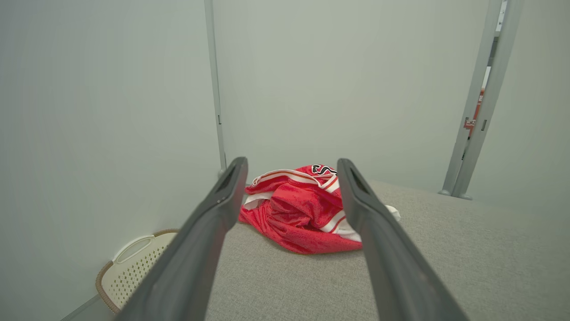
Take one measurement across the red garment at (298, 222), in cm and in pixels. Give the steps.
True size ~ 12.9 cm
Endpoints: (291, 170), (303, 253)
Size in pixels = sqrt((303 - 291)**2 + (253 - 170)**2) = 84 px
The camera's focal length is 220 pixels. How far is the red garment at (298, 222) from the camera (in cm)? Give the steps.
Distance from the camera = focal length * true size / size in pixels = 220 * 12.9 / 84 = 33.8 cm
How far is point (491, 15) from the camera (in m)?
0.574
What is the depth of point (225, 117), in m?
1.061
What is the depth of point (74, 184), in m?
0.493
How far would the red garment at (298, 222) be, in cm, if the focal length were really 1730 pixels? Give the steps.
Distance from the camera = focal length * true size / size in pixels = 1730 * 12.9 / 84 = 265.7 cm
